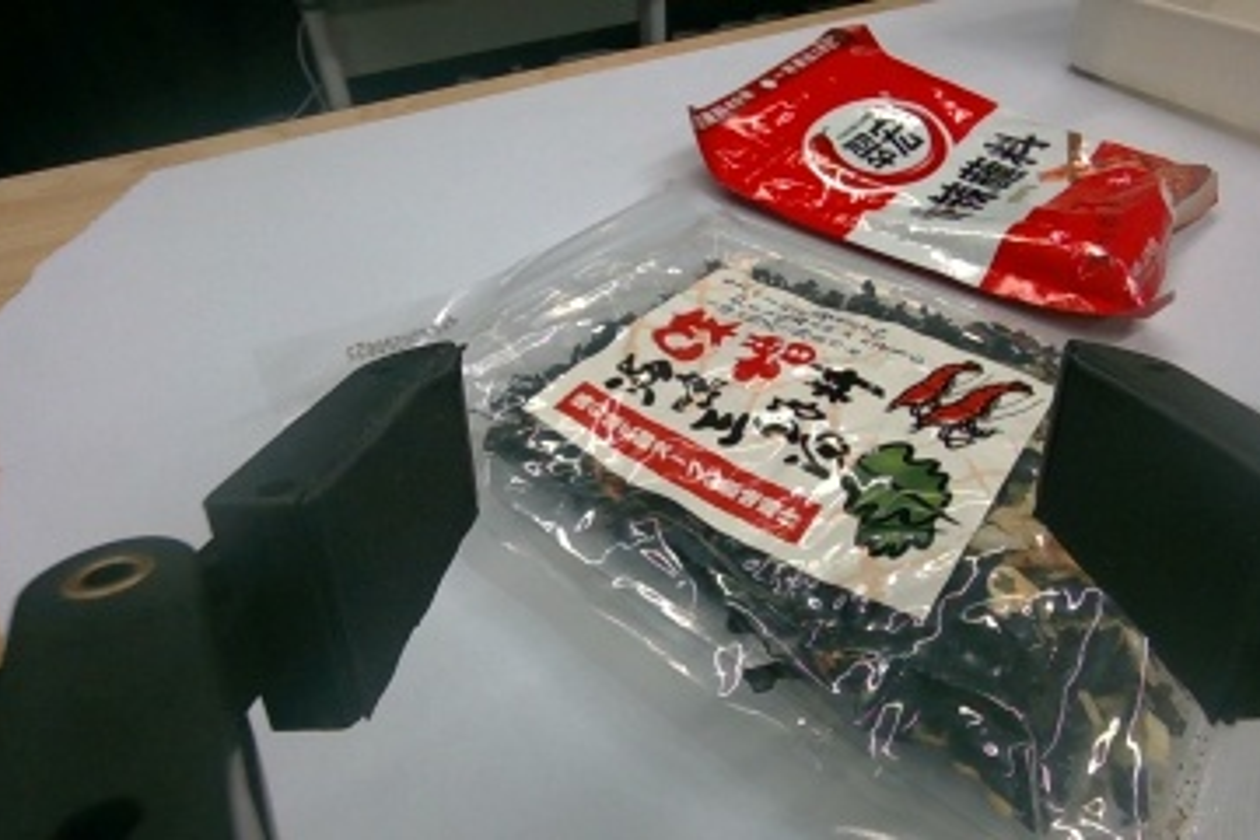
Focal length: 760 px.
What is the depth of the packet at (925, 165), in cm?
34.7
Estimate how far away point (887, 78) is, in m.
0.40
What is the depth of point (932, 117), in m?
0.38
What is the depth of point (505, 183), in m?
0.35
